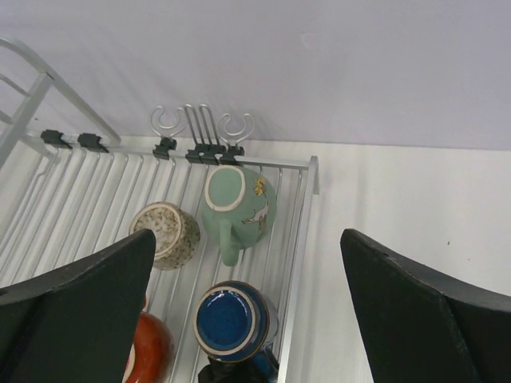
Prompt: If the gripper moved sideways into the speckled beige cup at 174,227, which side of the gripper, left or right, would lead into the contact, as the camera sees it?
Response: Left

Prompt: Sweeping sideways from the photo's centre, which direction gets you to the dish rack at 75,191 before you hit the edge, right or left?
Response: Left

